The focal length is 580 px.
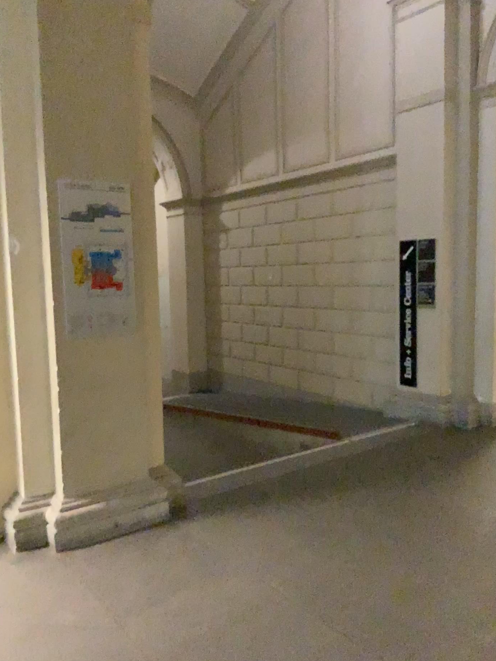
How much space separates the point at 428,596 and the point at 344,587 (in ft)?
1.28

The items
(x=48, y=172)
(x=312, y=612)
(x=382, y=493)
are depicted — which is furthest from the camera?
(x=382, y=493)

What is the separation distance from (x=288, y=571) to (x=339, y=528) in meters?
0.58

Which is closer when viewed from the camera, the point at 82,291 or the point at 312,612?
the point at 312,612

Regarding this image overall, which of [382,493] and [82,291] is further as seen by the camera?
[382,493]

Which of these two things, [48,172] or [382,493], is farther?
[382,493]

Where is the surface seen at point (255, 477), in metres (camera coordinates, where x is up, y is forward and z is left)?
(-1.07, 4.23, -0.06)

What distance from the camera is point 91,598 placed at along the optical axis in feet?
9.14

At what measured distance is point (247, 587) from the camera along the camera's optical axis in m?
2.85

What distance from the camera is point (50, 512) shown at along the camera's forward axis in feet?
10.9

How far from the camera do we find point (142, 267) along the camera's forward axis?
3.54m

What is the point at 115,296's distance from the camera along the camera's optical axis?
11.4 feet

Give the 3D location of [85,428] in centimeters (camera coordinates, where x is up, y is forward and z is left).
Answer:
(-58, 342, 95)

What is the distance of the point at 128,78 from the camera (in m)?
3.43

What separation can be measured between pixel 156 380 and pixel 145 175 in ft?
4.13

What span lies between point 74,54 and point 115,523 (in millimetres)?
2689

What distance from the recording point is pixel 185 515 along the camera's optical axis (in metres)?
3.69

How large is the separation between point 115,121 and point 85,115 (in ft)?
0.59

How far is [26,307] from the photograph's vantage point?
3312mm

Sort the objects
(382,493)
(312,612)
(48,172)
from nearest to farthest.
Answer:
1. (312,612)
2. (48,172)
3. (382,493)

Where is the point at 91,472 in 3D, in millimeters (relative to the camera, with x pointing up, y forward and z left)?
(-840, 3462, 931)

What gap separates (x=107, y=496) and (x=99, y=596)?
29.1 inches

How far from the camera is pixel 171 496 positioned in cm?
367
